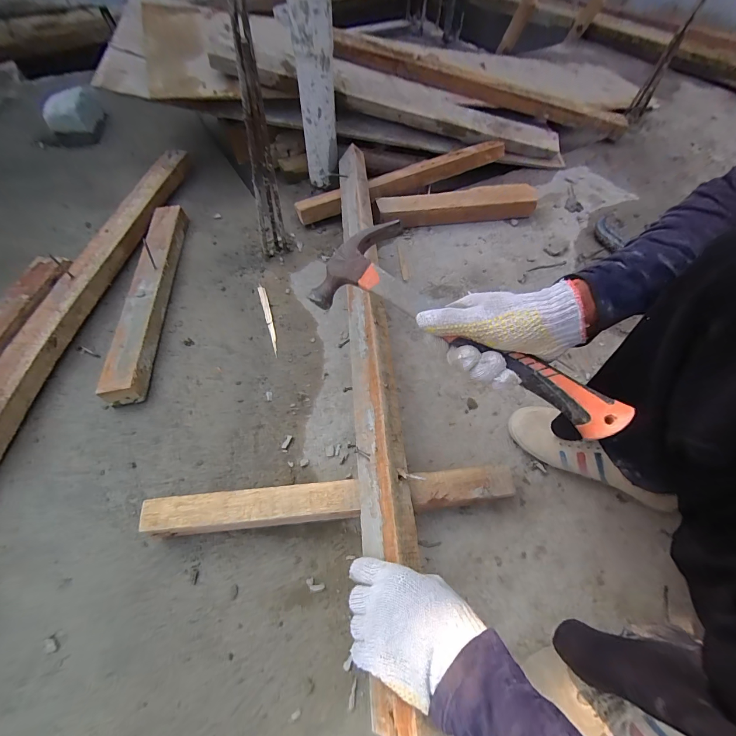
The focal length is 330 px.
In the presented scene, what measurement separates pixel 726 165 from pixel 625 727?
1310mm

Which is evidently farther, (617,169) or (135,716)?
(617,169)

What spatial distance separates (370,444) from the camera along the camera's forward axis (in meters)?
0.420

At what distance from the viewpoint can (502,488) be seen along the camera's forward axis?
0.444 metres

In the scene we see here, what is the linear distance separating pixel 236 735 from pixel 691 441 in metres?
0.523

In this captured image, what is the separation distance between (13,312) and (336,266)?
2.100 ft

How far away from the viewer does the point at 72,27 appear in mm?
1403

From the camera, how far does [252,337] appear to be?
630mm

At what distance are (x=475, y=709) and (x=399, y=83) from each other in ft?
3.752

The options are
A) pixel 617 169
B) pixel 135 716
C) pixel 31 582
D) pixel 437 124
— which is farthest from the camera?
pixel 617 169

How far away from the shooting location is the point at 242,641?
1.302ft

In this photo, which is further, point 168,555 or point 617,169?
point 617,169

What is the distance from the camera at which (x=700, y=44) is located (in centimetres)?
118.8

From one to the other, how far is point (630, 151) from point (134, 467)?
1.406 metres

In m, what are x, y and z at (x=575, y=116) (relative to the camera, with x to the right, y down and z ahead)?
(0.583, -0.706, 0.935)

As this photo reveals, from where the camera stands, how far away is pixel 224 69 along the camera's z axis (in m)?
0.742

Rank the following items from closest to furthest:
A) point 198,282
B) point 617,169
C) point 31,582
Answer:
point 31,582
point 198,282
point 617,169

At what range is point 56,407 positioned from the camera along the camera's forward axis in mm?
548

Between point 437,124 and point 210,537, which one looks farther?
point 437,124

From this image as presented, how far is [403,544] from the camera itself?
352 mm

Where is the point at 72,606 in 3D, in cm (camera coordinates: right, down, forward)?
(-36.4, 29.4, 41.0)

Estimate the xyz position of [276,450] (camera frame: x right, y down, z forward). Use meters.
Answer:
(-0.141, 0.128, 0.515)

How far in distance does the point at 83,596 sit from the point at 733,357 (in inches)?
27.20
